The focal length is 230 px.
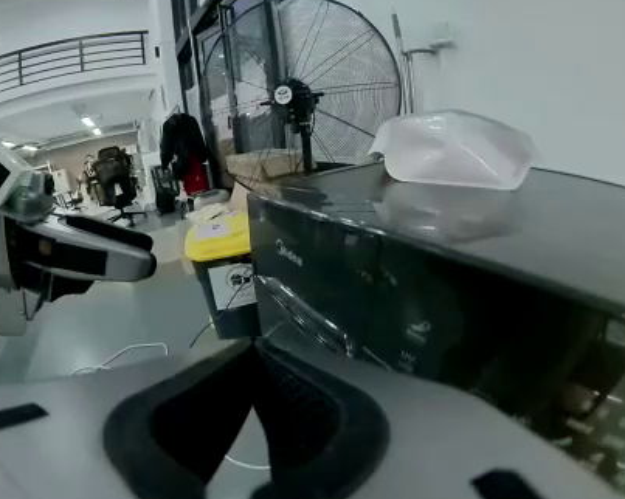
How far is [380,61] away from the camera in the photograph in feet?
2.354

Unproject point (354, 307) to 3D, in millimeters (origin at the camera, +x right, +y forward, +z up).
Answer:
(32, 180, -44)

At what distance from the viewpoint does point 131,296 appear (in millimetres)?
1330

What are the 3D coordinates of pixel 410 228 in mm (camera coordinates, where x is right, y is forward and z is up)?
(61, 146, 12)

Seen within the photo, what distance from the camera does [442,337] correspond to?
12.7cm

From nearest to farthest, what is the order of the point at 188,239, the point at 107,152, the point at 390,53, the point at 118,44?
the point at 390,53 < the point at 188,239 < the point at 107,152 < the point at 118,44

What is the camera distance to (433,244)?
4.95 inches

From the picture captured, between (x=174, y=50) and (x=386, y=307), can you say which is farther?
(x=174, y=50)

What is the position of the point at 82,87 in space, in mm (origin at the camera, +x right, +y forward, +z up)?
(-4107, 2361, 3017)

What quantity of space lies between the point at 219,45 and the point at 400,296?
117.33 inches

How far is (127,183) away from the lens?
250.2 centimetres

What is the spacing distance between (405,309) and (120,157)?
358.4 cm

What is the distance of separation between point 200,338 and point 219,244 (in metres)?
0.578

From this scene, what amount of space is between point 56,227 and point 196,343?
1.141 m

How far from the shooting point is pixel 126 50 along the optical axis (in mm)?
2680

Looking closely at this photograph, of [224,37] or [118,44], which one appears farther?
[118,44]

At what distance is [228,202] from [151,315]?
96.4 centimetres

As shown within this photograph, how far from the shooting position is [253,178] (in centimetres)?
133.1

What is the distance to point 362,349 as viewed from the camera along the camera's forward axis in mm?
185

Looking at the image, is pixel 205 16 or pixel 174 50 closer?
pixel 205 16

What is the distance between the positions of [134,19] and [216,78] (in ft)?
11.765

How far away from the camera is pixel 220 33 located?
1.741 m

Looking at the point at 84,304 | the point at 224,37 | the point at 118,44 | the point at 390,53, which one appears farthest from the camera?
the point at 118,44
